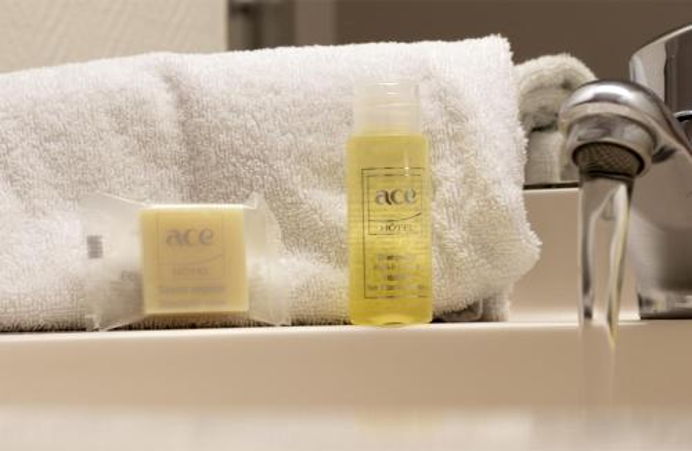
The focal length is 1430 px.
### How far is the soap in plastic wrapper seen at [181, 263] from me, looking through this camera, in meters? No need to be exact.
Approx. 0.54 meters

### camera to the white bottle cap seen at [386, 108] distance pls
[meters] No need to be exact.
Approx. 0.53 meters

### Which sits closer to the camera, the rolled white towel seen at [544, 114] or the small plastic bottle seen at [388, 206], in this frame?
The small plastic bottle

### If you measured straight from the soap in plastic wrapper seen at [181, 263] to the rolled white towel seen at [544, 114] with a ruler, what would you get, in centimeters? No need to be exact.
Approx. 20 centimeters

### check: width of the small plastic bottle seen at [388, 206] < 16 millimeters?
Nope

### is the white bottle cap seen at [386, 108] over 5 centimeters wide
Nope

